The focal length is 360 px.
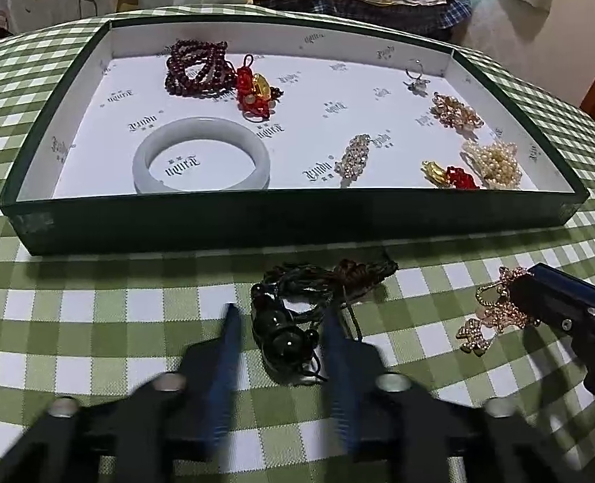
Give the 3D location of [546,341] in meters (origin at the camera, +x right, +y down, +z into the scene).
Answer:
(0.131, 0.054, 0.147)

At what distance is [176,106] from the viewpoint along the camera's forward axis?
8.14 inches

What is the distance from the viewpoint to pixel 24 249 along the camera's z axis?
12.7 cm

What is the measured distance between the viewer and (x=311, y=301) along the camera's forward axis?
0.139 metres

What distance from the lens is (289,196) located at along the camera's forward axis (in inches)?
5.01

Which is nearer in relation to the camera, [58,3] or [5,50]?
[5,50]

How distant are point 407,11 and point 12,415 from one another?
1155mm

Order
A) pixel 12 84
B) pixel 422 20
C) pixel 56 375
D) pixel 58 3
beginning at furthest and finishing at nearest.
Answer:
1. pixel 422 20
2. pixel 58 3
3. pixel 12 84
4. pixel 56 375

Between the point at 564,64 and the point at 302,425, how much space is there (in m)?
1.830

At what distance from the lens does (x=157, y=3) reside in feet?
1.460

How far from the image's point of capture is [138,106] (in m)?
0.201

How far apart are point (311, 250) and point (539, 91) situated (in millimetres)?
498

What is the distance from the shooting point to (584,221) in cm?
22.5

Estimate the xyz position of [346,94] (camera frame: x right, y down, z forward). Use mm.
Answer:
(38, -111, 252)

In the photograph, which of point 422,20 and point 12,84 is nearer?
point 12,84

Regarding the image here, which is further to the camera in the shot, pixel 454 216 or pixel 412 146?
pixel 412 146

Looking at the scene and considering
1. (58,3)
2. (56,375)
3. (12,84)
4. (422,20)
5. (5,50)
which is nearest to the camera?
(56,375)

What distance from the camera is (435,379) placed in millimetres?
129

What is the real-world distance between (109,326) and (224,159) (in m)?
0.105

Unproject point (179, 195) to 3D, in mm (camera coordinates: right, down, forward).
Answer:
(-40, -16, 116)

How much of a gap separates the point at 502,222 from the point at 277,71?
0.198 meters

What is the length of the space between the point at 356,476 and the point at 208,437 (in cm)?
6.7

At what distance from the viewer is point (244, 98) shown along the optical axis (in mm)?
208
